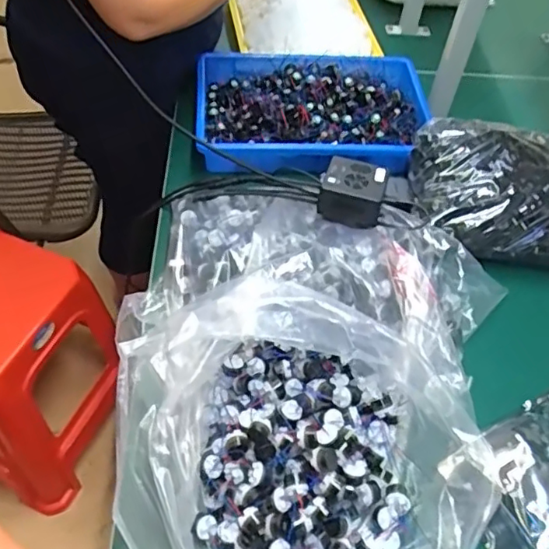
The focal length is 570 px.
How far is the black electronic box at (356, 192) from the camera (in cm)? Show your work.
Endpoints: (360, 161), (343, 225)
Actual size ≈ 8.2 cm
Size in the image = √((360 - 343)² + (225 - 161)²) = 66 px
Distance from the camera = focal length × actual size / size in the image = 570 × 8.2 / 66 = 70.8 cm
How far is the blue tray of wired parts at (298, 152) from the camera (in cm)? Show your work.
Endpoints: (195, 111), (430, 116)
Actual size ≈ 38.0 cm
Size in the image = √((430 - 195)² + (116 - 111)²) = 235 px
Distance from the camera = focal length × actual size / size in the image = 570 × 38.0 / 235 = 92.2 cm
